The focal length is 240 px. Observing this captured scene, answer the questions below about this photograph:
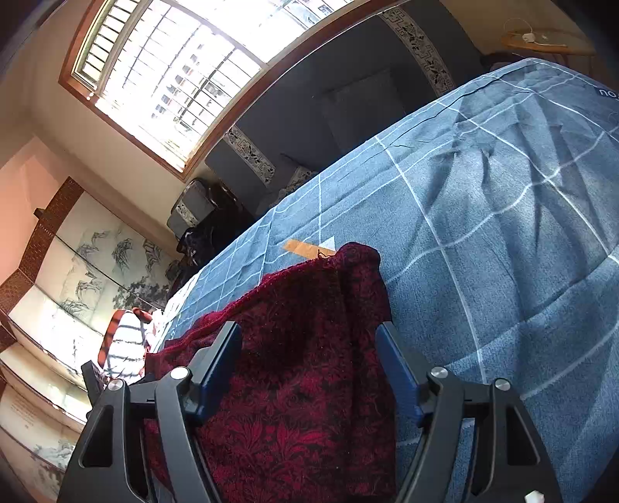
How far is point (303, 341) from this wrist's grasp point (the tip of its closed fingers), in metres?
0.024

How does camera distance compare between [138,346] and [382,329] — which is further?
[138,346]

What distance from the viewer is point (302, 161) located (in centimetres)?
113.4

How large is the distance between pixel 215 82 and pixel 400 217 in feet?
5.378

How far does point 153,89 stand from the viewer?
43.94 inches

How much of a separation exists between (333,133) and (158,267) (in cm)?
185.8

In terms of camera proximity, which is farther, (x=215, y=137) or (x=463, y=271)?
(x=215, y=137)

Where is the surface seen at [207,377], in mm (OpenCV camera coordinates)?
(-37, 42, 73)

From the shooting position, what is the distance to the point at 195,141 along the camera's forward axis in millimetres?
1457

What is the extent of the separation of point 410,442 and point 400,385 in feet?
0.225

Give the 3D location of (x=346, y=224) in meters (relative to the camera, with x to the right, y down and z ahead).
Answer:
(0.044, -0.044, 0.273)

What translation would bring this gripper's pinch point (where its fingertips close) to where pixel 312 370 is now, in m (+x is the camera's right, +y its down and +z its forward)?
(0.001, 0.028, 0.002)

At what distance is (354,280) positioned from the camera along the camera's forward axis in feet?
0.510

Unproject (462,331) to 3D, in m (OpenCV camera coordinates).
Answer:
(0.095, 0.042, 0.121)

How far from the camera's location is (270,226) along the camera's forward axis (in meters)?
0.431

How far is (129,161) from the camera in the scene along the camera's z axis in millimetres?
1394

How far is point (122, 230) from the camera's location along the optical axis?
1655 millimetres

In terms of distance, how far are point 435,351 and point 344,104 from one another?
998mm

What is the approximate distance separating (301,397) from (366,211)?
205 mm

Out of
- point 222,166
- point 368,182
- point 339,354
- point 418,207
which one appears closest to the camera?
point 339,354

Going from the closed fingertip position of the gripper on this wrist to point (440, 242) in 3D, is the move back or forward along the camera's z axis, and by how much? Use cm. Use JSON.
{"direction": "forward", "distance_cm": 3.8}

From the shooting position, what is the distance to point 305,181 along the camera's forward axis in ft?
3.714

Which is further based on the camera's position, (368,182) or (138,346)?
(138,346)

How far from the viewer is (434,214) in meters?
0.185

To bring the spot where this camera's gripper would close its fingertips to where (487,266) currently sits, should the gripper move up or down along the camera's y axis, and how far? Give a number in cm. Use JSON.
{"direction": "up", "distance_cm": 3.4}

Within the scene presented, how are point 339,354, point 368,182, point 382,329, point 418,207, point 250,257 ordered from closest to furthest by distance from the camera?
point 382,329
point 339,354
point 418,207
point 368,182
point 250,257

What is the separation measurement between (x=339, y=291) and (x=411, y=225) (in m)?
0.100
